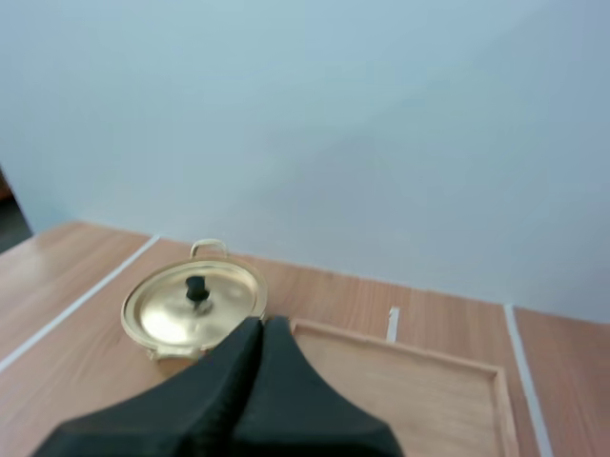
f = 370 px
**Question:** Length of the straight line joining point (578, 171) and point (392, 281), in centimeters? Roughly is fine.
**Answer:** 29cm

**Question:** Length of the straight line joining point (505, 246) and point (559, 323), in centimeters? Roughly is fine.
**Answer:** 14cm

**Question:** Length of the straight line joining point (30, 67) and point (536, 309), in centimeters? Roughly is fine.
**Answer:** 87cm

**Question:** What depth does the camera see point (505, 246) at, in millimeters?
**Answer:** 513mm

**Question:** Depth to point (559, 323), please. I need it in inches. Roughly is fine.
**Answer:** 21in

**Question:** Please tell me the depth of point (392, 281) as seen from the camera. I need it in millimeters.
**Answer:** 595mm

